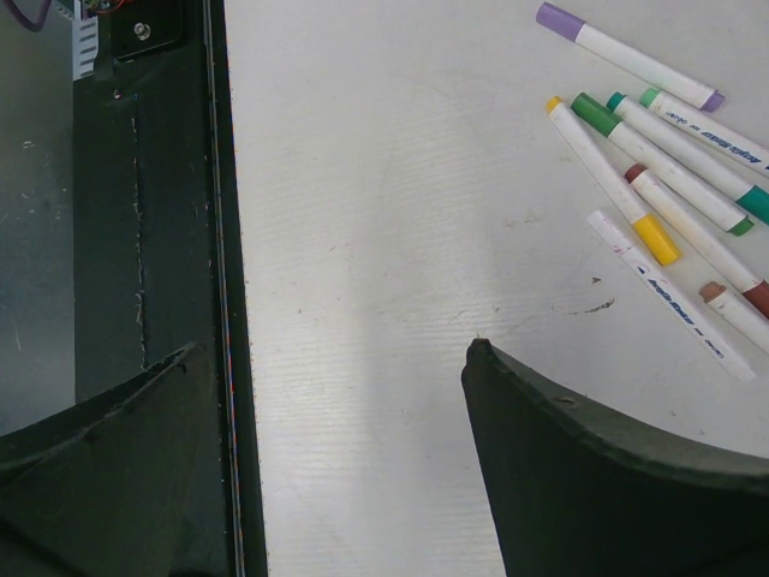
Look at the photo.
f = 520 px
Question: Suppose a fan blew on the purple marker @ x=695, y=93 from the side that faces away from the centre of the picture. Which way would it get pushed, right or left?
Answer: left

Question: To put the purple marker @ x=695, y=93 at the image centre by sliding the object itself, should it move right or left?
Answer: left

